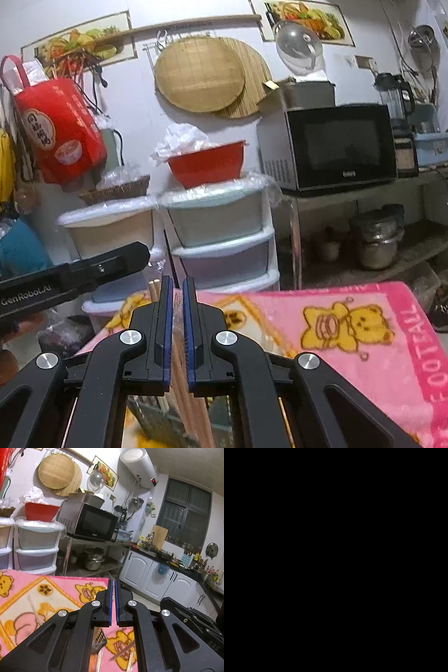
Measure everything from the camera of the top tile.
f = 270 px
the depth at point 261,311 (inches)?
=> Approximately 25.4 inches.
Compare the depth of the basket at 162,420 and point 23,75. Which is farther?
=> Point 23,75 is the farther one.
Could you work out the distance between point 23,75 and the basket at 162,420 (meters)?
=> About 1.021 meters apart.
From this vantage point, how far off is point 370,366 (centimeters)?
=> It's roughly 38.6 centimeters from the lens.
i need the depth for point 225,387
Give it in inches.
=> It's roughly 2.6 inches from the lens.
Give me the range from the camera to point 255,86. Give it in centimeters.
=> Looks like 107.2 centimeters.
